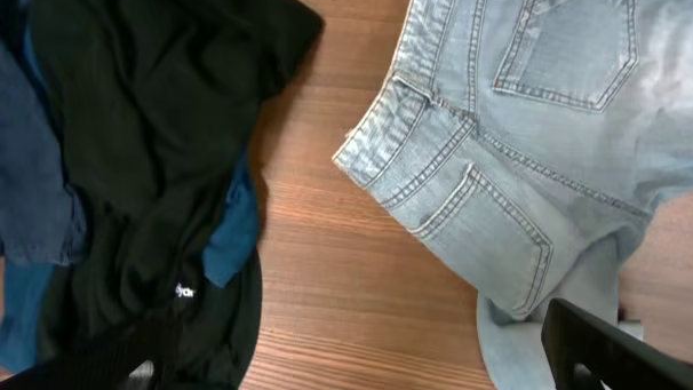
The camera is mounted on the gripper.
jaw alignment to the black garment at column 168, row 53	6.0in left, then 1.5in up
approach-axis distance from the fingertips to the denim shorts at column 544, row 122	11.1in
end effector to the black garment at column 168, row 53 axial	9.0in
the denim shorts at column 544, row 122 sideways correction	6.9in right
